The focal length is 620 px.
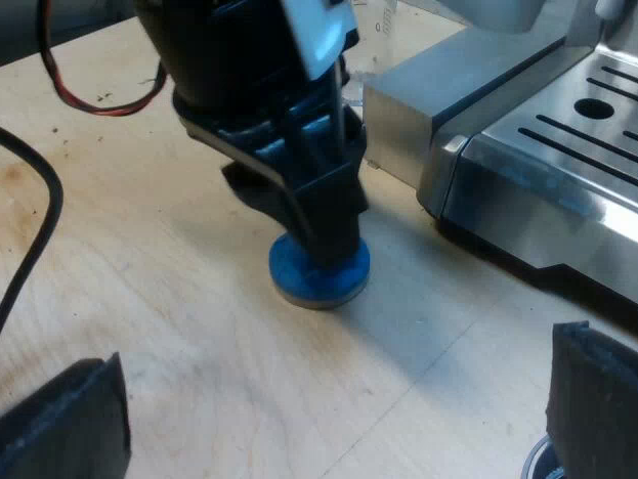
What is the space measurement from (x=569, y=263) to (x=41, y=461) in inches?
9.76

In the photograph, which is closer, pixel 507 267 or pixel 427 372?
pixel 427 372

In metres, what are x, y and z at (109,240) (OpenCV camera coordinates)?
(-0.114, 0.000, 0.342)

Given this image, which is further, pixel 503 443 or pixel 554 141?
pixel 554 141

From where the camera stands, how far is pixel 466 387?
0.266m

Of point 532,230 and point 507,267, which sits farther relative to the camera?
point 507,267

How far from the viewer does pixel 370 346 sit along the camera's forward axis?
0.283m

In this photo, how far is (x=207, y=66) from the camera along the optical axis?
207 mm

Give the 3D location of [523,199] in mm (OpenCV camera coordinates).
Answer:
(92, -18, 282)

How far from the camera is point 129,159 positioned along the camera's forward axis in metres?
0.396

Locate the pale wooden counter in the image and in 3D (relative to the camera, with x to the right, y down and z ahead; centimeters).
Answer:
[143, 258], at (-9.2, 1.0, 33.1)

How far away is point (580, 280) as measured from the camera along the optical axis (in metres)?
0.306

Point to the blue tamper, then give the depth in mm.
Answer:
(320, 278), 296 mm

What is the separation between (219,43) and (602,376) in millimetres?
156

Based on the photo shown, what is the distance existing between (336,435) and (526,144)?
0.158 m

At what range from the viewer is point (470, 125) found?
1.028ft

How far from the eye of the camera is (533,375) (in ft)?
0.883

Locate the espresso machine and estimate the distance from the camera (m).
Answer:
(522, 157), 0.288 m

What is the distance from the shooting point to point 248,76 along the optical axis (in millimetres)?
209

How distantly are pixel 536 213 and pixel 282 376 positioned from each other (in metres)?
0.134
